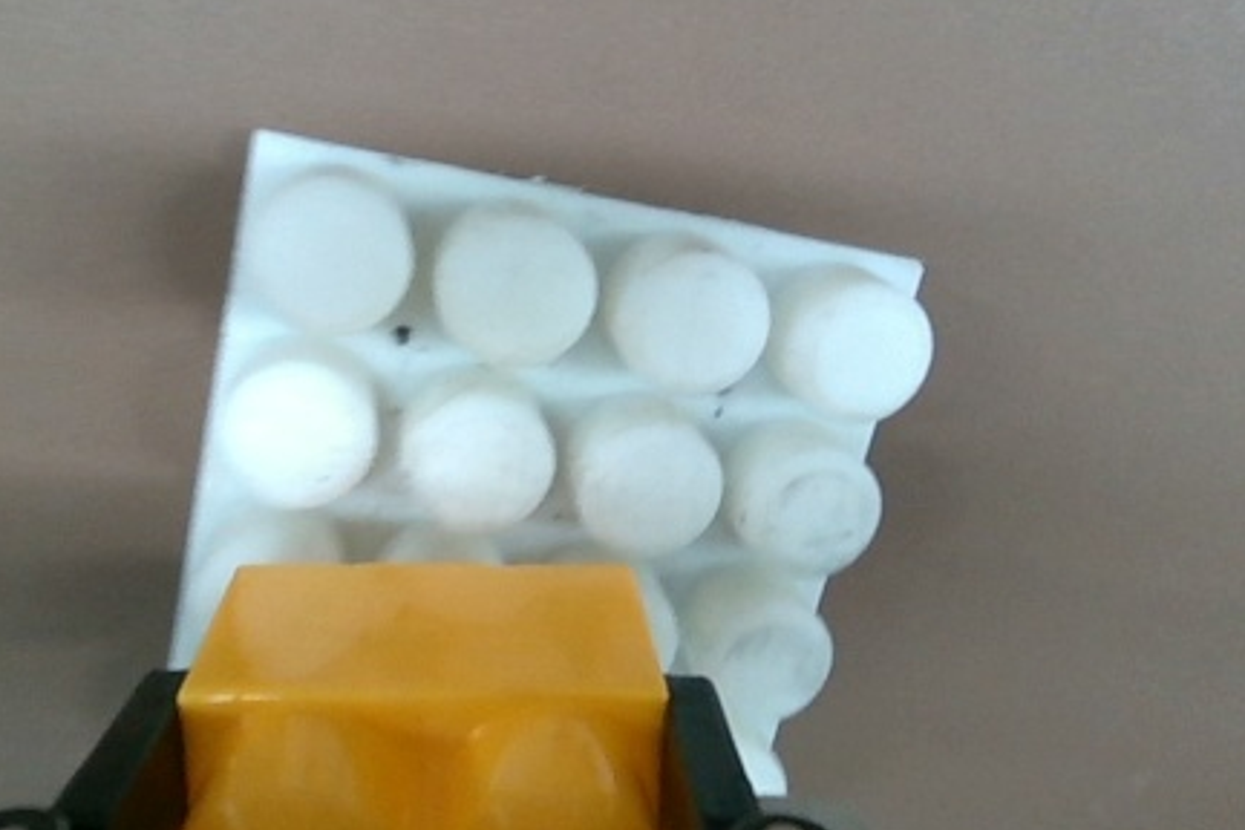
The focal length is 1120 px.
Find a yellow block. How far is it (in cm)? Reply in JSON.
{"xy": [422, 765], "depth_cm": 13.9}
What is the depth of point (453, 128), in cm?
20.2
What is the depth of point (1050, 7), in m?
0.21
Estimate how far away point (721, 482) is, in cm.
20.4
